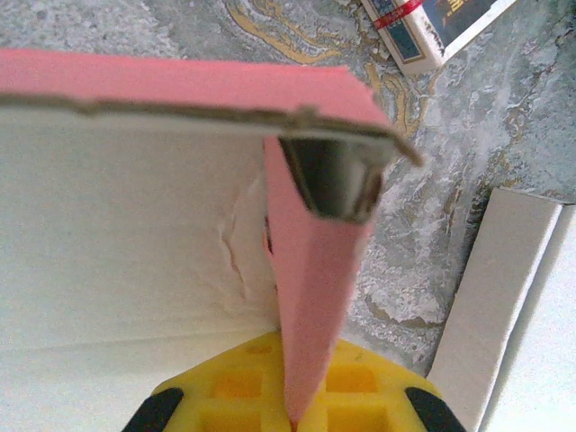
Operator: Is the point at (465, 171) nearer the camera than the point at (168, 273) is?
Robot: no
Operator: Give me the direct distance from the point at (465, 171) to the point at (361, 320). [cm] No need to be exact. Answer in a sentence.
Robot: They're about 7 cm apart.
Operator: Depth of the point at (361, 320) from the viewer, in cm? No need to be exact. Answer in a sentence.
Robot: The depth is 13 cm.
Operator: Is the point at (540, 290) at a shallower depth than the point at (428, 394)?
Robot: no
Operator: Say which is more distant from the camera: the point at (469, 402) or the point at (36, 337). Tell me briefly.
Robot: the point at (469, 402)
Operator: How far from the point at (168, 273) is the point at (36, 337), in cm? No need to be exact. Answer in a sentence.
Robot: My estimate is 4 cm.
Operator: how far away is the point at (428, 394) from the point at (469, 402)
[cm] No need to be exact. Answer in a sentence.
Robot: I get 8 cm.
